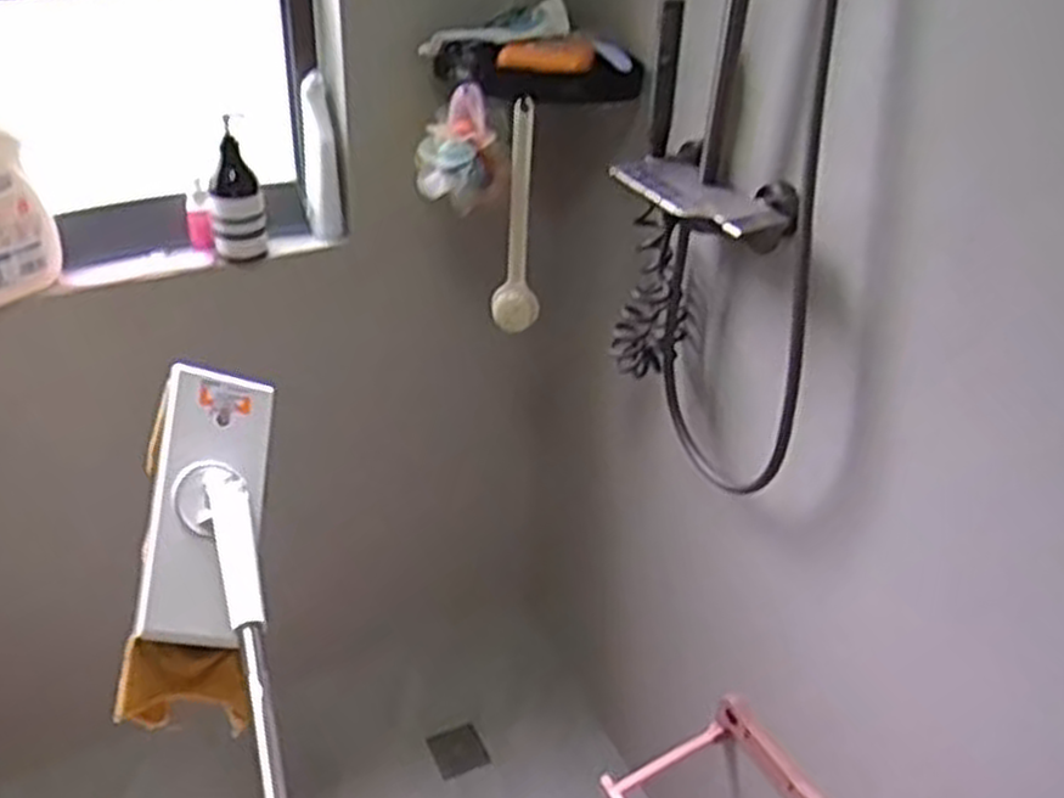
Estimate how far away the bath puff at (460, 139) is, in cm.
131.6
